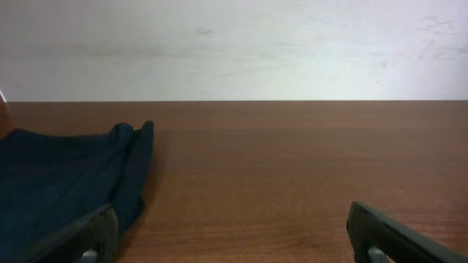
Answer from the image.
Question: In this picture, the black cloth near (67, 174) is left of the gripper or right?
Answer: Left

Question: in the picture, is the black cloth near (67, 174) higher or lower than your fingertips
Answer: Higher

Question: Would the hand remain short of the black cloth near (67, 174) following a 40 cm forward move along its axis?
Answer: No

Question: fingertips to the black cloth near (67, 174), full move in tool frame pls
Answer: Left 22.8 cm; down 12.1 cm; forward 19.0 cm

